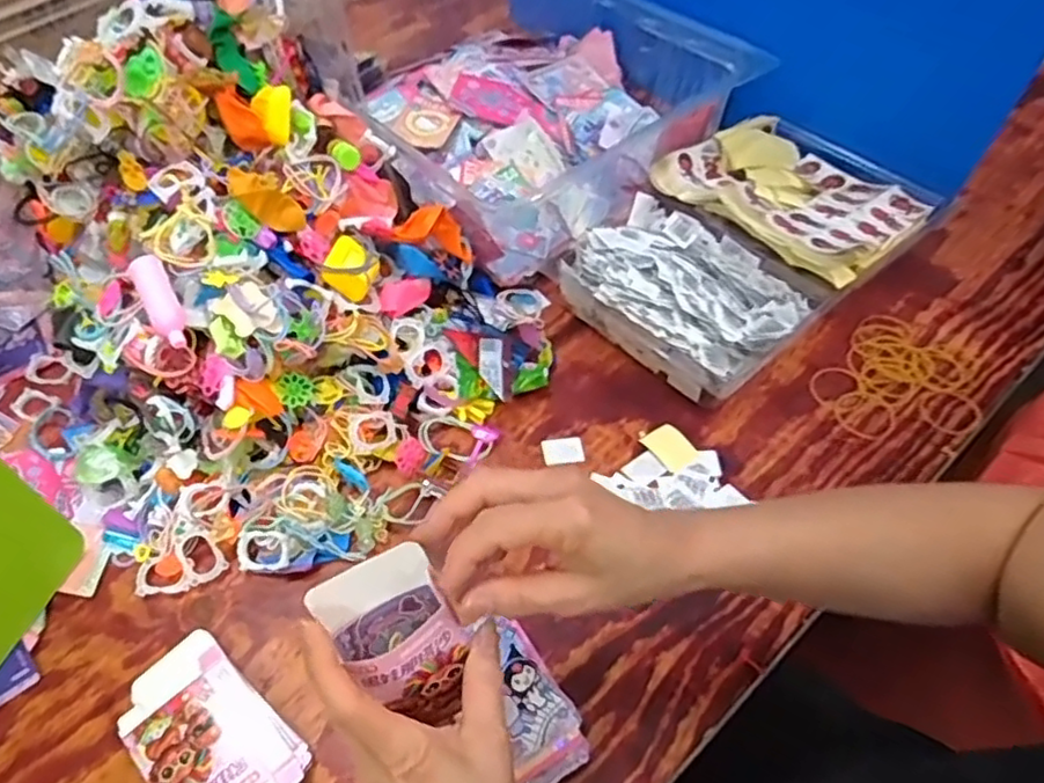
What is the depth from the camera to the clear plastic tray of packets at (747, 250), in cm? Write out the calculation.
Edges: (620, 348), (856, 154)
Real span across the line of sight ≈ 28.3 cm
Apparent span = √((856 − 620)² + (348 − 154)²) = 306 px
Focal length ≈ 730 px
Depth = focal length × real span / apparent span = 730 × 28.3 / 306 = 67.5 cm
